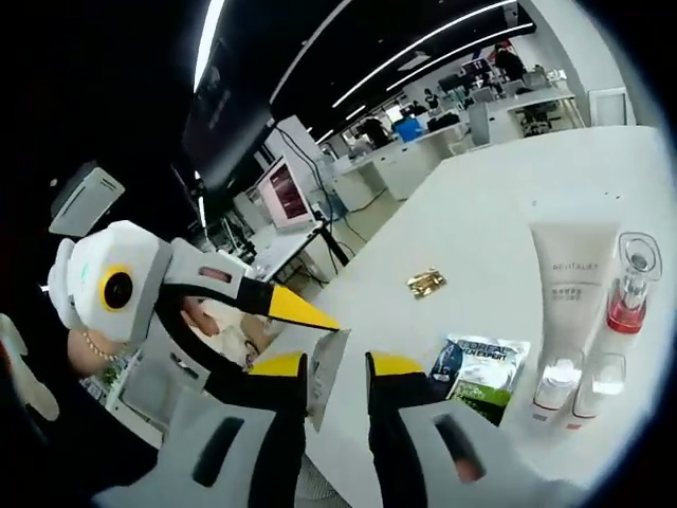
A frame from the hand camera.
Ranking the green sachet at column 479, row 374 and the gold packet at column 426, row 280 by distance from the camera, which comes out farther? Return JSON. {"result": "gold packet"}
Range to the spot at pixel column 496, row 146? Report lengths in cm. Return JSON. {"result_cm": 69.8}
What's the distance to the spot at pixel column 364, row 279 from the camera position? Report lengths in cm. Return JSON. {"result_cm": 53.9}
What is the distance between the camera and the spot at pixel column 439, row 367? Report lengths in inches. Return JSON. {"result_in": 9.2}
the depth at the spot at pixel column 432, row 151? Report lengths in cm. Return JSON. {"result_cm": 229.1}
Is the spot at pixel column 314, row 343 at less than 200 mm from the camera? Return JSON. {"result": false}
